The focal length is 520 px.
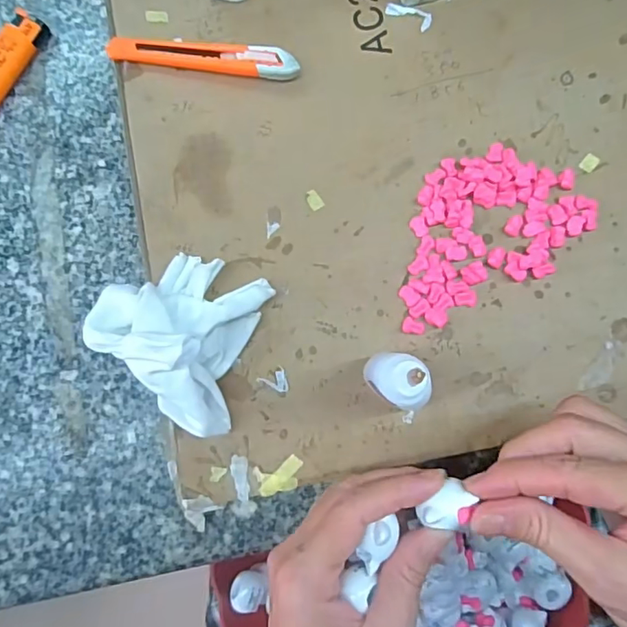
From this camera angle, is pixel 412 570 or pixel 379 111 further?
pixel 379 111

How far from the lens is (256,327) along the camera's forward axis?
29.4cm

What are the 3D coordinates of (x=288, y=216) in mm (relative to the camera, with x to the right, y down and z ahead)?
(-15, -58, 310)

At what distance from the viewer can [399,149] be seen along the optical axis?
314mm

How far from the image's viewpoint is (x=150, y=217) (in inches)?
12.31

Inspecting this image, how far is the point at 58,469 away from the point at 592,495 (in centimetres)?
27.6

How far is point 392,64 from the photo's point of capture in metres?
0.323

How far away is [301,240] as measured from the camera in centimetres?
30.8

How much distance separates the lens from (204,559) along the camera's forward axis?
294 millimetres

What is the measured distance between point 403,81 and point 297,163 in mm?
84

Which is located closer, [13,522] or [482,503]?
[482,503]

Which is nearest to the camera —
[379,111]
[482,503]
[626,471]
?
[626,471]

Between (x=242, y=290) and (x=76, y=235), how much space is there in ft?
0.395

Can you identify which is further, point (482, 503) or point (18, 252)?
point (18, 252)

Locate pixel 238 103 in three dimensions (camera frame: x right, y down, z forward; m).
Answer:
(-0.046, -0.130, 0.322)

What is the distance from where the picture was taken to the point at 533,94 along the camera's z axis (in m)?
0.315

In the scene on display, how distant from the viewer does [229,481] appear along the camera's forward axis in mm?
289

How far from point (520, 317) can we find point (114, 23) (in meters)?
0.314

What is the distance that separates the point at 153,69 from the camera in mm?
328

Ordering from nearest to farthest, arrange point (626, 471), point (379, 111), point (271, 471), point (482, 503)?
point (626, 471)
point (482, 503)
point (271, 471)
point (379, 111)

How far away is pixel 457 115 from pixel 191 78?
167mm

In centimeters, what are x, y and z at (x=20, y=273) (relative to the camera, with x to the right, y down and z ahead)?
(-18.3, -2.5, 32.5)

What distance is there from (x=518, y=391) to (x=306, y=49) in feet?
0.793
